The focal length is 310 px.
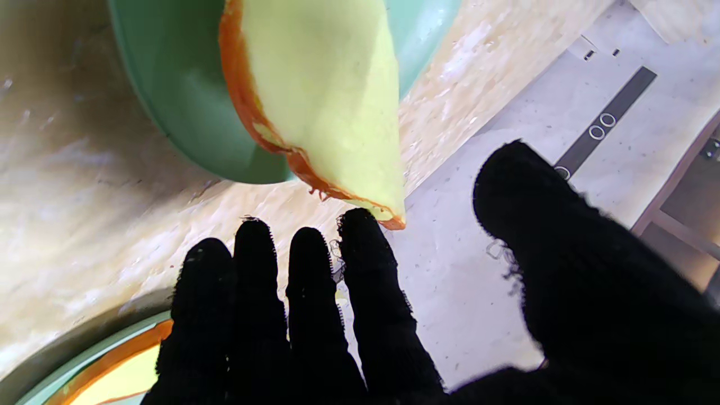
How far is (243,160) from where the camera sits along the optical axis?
0.14m

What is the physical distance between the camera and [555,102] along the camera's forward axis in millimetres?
636

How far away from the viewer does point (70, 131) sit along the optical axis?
0.341 ft

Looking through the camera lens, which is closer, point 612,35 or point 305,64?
point 305,64

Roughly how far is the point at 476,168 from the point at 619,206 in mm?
255

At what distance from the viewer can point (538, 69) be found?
581 mm

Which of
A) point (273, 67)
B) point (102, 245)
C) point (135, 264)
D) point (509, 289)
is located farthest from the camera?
point (509, 289)

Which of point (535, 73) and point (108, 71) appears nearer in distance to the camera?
point (108, 71)

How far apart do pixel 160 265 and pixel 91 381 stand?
0.280ft

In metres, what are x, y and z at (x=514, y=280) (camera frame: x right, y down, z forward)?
(0.282, 0.134, 0.513)

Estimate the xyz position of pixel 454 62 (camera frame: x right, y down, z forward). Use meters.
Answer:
(0.102, -0.131, 0.290)

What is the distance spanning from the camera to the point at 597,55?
0.67m

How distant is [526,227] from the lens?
2.41 inches

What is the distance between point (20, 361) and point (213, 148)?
0.16 meters

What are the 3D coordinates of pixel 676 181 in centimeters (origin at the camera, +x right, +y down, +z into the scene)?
(60.0, -3.5, 54.8)

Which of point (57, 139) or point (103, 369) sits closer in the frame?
point (57, 139)

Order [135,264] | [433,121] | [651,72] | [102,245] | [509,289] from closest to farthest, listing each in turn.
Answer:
[102,245]
[135,264]
[433,121]
[509,289]
[651,72]

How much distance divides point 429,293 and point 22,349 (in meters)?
0.48

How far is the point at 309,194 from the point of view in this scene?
262mm

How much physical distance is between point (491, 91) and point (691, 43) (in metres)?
0.59

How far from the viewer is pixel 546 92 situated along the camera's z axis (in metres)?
0.65

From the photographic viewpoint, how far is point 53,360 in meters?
0.18

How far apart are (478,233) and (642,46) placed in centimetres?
58.5
